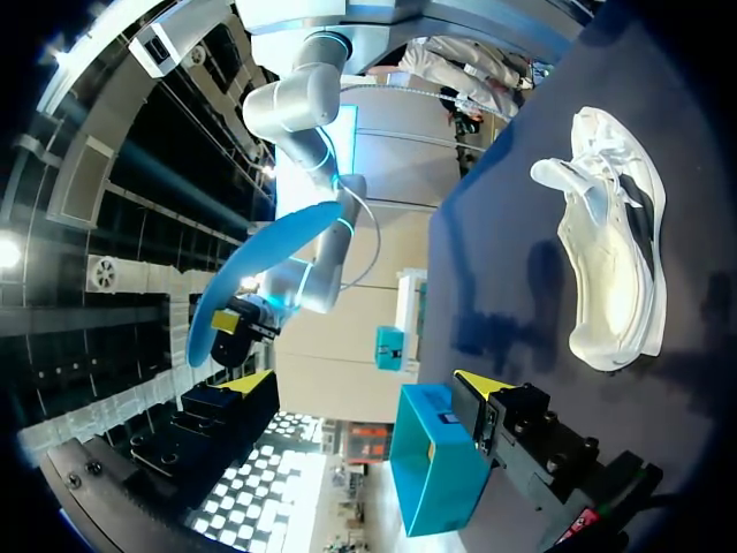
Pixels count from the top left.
distance from camera to the point at [472, 457] (centimetres)	33
lens-to-point at [386, 313] distance (centimetres)	236
dist the point at [386, 313] to the point at [333, 248] (centimetres)	188
camera depth of the point at [291, 376] (centimetres)	242
spatial distance the point at [291, 395] to the point at [291, 376] (centimetres)	26
camera-to-point at [333, 248] distance (centimetres)	54
